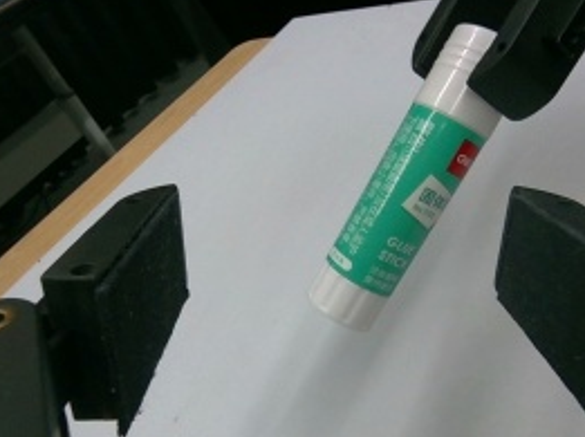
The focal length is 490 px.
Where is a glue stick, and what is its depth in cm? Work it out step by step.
Pixel: (404, 196)
Edge pixels: (382, 158), (450, 196)
Apparent span = sqrt((450 - 382)^2 + (196 - 158)^2) = 78 px
Actual span: about 2.4 cm
Depth = focal length * actual span / apparent span = 490 * 2.4 / 78 = 15.1 cm
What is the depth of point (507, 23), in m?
0.129
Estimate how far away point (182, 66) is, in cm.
249.8
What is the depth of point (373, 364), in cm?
21.7
